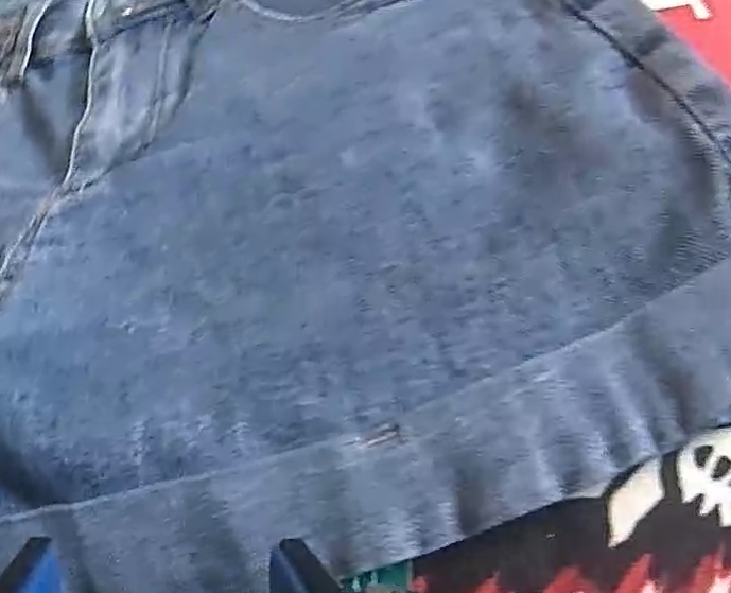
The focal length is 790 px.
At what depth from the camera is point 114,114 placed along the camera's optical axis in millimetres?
305

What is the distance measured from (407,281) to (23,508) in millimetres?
126

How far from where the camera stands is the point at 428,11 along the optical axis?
294 mm

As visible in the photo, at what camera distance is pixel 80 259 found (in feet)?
0.839

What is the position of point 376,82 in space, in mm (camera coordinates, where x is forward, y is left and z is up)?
(276, -6, 76)

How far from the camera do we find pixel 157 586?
189mm

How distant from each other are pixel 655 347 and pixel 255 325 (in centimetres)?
11.4

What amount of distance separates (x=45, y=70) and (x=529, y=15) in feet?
0.751

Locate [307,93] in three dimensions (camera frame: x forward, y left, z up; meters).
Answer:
(0.282, 0.019, 0.074)

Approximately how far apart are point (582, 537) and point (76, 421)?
0.140m

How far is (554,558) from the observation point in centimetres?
18.2

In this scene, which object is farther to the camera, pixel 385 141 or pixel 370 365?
pixel 385 141

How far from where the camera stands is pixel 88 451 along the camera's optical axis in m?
0.203

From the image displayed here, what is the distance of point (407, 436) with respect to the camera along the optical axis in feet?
0.645

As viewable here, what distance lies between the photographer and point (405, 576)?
0.616 ft

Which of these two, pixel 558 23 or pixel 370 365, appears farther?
pixel 558 23

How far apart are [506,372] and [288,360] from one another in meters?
0.062

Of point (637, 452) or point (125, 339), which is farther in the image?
point (125, 339)

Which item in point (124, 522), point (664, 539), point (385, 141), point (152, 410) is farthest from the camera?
point (385, 141)

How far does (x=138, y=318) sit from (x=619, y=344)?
0.144 meters

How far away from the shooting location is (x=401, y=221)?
9.35 inches

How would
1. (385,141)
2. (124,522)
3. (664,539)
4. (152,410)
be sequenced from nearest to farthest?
(664,539) < (124,522) < (152,410) < (385,141)

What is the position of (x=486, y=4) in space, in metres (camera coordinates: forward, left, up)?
(0.286, -0.051, 0.110)
